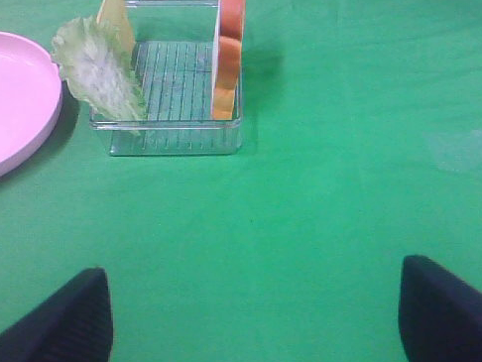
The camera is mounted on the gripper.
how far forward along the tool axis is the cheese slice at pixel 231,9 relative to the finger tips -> 317 millimeters
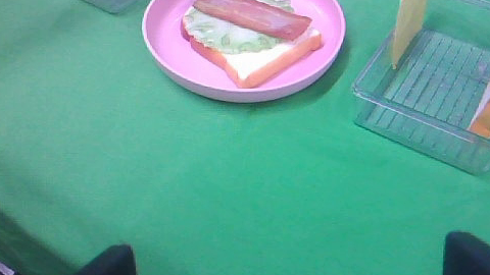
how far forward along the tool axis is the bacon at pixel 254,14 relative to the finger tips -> 430 millimeters
